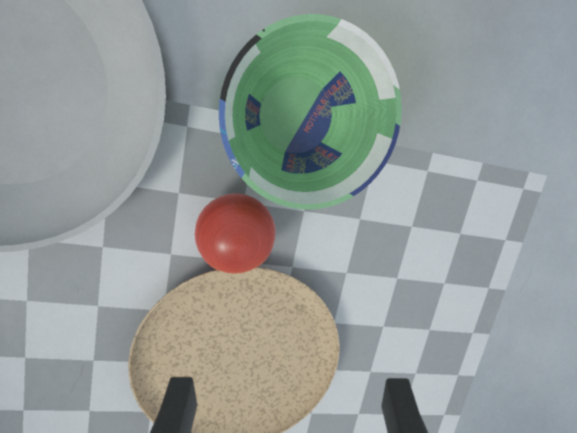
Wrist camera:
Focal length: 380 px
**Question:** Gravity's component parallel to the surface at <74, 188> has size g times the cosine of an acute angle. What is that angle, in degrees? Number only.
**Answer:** 62

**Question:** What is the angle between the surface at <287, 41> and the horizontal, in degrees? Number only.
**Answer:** 64

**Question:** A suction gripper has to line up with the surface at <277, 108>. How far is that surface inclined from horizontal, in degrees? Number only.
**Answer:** 0

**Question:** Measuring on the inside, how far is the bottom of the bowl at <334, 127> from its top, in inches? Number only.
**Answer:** 2.0

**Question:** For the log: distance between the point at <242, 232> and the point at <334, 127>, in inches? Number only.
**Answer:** 4.2

